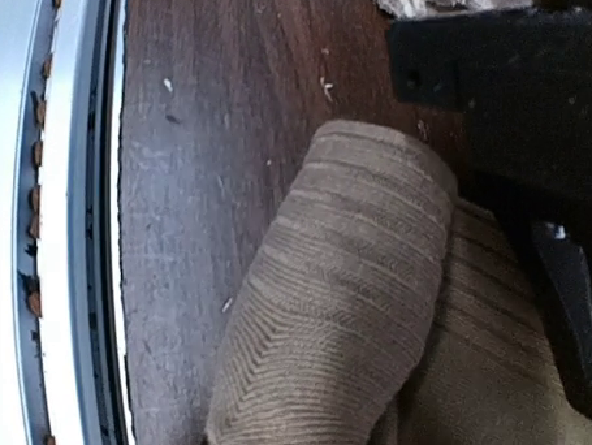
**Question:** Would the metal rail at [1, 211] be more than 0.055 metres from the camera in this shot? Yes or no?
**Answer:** Yes.

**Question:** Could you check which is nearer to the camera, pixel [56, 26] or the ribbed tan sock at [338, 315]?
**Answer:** The ribbed tan sock at [338, 315].

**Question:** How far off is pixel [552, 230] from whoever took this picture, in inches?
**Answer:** 3.4 inches.

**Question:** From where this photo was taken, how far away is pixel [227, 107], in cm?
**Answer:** 11.8 centimetres.

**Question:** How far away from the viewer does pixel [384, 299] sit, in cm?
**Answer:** 7.7 centimetres.

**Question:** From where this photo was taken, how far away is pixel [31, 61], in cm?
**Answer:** 12.0 centimetres.

